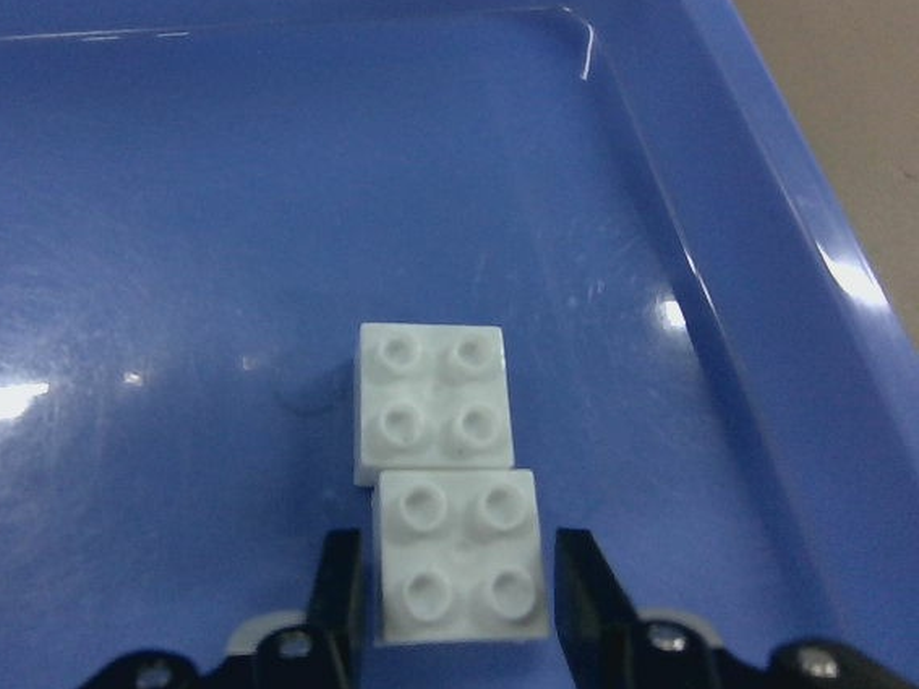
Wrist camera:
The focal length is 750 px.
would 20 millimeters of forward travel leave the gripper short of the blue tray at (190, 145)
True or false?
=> True.
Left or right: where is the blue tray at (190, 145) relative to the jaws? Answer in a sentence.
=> For alignment with the blue tray at (190, 145), the direction of travel is left.
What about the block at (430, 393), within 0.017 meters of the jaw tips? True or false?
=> False.
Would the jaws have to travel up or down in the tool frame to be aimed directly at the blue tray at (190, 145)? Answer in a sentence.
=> In the gripper's frame, pointing straight at the blue tray at (190, 145) requires the gripper to move up.
